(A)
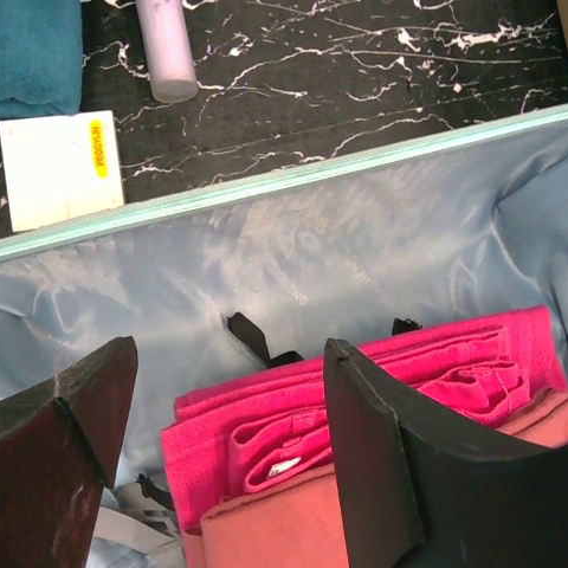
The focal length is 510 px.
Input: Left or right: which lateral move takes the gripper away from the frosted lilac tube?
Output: right
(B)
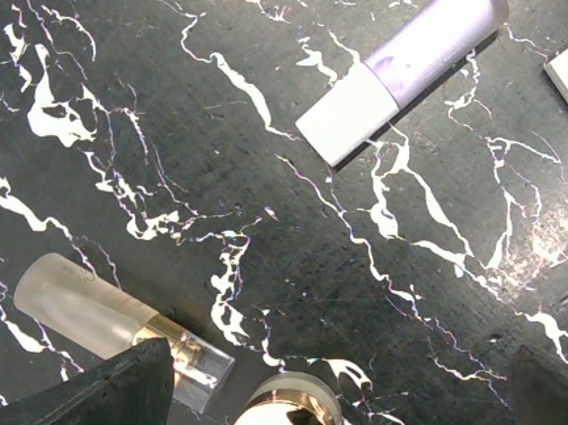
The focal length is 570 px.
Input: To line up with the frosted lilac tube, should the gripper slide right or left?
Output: right
